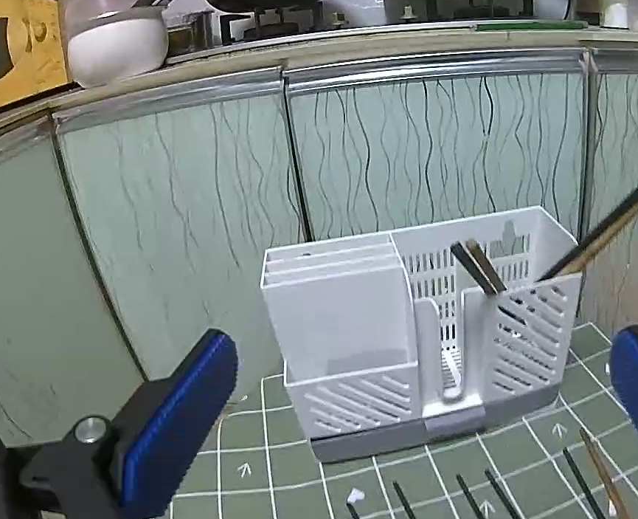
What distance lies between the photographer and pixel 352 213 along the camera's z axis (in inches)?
27.75

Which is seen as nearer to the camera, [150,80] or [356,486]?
[356,486]

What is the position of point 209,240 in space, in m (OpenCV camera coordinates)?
(-0.188, -0.029, 0.763)

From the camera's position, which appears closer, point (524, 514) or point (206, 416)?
point (206, 416)

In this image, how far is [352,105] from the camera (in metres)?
0.622

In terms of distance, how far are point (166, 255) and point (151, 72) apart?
0.316m

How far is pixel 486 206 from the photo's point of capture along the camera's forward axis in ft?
2.186

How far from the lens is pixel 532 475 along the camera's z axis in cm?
32.8

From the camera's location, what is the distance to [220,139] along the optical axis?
673 mm

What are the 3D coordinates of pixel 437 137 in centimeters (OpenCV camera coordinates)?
(16.9, -17.7, 62.6)

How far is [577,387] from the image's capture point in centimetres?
39.7

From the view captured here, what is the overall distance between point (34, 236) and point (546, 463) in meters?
0.794

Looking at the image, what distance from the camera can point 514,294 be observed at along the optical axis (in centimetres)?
30.5

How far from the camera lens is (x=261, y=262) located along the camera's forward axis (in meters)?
0.771

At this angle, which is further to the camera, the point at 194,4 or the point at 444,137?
the point at 194,4

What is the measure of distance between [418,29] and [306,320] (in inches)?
20.13

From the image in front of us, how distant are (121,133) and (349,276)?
55.5cm
